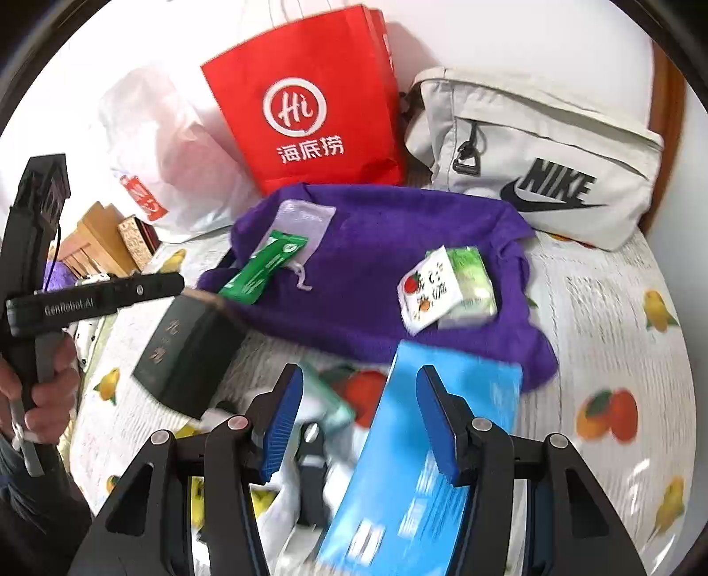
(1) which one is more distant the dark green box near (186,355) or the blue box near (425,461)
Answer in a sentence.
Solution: The farther one is the dark green box.
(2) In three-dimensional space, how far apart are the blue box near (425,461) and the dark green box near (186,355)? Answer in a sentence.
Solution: It comes to 8.4 inches.
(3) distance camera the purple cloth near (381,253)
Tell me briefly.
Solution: Maybe 12.0 inches.
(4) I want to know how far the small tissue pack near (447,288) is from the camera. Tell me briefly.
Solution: Roughly 8.6 inches from the viewpoint.
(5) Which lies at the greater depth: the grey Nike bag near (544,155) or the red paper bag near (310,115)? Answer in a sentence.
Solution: The red paper bag is the farther one.
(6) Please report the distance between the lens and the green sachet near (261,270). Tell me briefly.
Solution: About 11.7 inches.
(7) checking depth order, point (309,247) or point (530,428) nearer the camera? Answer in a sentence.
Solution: Point (530,428) is closer.
